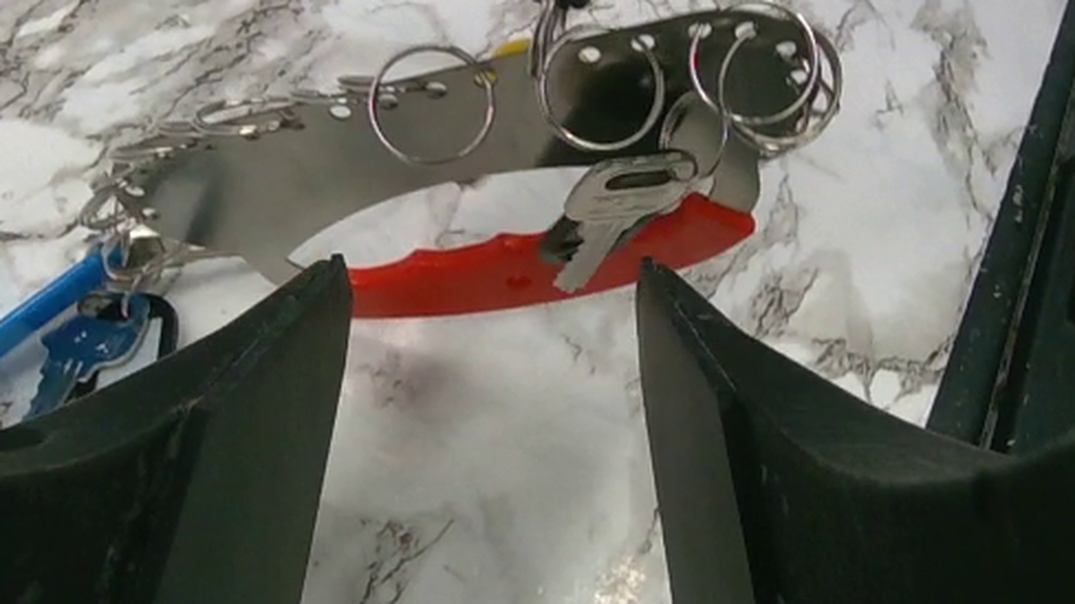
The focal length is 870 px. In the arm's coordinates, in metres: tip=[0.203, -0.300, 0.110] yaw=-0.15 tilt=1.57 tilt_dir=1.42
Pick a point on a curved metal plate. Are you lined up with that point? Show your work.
Curved metal plate: pixel (280, 168)
Where the gripper would land if it went straight down: (390, 480)
Error right in the image ≈ -0.040 m
Error up in the image ≈ 0.034 m
Image right, in the arm's axes = (cos(yaw), sin(yaw)) = (cos(-0.15), sin(-0.15)) = (0.989, -0.149)
Image up, in the arm's axes = (-sin(yaw), cos(yaw)) = (0.149, 0.989)
Move = error right * image right + error up * image up = -0.040 * (0.989, -0.149) + 0.034 * (0.149, 0.989) = (-0.034, 0.040) m
New position = tip + move = (0.203, -0.300) + (-0.034, 0.040) = (0.169, -0.260) m
Length of the move = sqrt((-0.034)^2 + 0.040^2) = 0.052 m
Lined up (within 0.02 m)? 0.052 >= 0.02, so no
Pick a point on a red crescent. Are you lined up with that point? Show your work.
Red crescent: pixel (547, 270)
Where the gripper would land if it went straight down: (390, 480)
Error right in the image ≈ 0.024 m
Error up in the image ≈ 0.034 m
Image right, in the arm's axes = (cos(yaw), sin(yaw)) = (cos(-0.15), sin(-0.15)) = (0.989, -0.149)
Image up, in the arm's axes = (-sin(yaw), cos(yaw)) = (0.149, 0.989)
Move = error right * image right + error up * image up = 0.024 * (0.989, -0.149) + 0.034 * (0.149, 0.989) = (0.029, 0.030) m
New position = tip + move = (0.203, -0.300) + (0.029, 0.030) = (0.232, -0.270) m
Length of the move = sqrt(0.029^2 + 0.030^2) = 0.042 m
Lined up (within 0.02 m)? 0.042 >= 0.02, so no
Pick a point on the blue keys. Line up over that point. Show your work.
Blue keys: pixel (25, 327)
Where the gripper would land if it went straight down: (390, 480)
Error right in the image ≈ -0.092 m
Error up in the image ≈ 0.021 m
Image right, in the arm's axes = (cos(yaw), sin(yaw)) = (cos(-0.15), sin(-0.15)) = (0.989, -0.149)
Image up, in the arm's axes = (-sin(yaw), cos(yaw)) = (0.149, 0.989)
Move = error right * image right + error up * image up = -0.092 * (0.989, -0.149) + 0.021 * (0.149, 0.989) = (-0.088, 0.034) m
New position = tip + move = (0.203, -0.300) + (-0.088, 0.034) = (0.115, -0.266) m
Length of the move = sqrt((-0.088)^2 + 0.034^2) = 0.094 m
Already lined up (within 0.02 m)? 0.094 >= 0.02, so no
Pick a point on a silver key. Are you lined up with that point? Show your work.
Silver key: pixel (611, 201)
Where the gripper would land if it went straight down: (390, 480)
Error right in the image ≈ 0.026 m
Error up in the image ≈ 0.028 m
Image right, in the arm's axes = (cos(yaw), sin(yaw)) = (cos(-0.15), sin(-0.15)) = (0.989, -0.149)
Image up, in the arm's axes = (-sin(yaw), cos(yaw)) = (0.149, 0.989)
Move = error right * image right + error up * image up = 0.026 * (0.989, -0.149) + 0.028 * (0.149, 0.989) = (0.030, 0.024) m
New position = tip + move = (0.203, -0.300) + (0.030, 0.024) = (0.233, -0.276) m
Length of the move = sqrt(0.030^2 + 0.024^2) = 0.038 m
Lined up (within 0.02 m)? 0.038 >= 0.02, so no
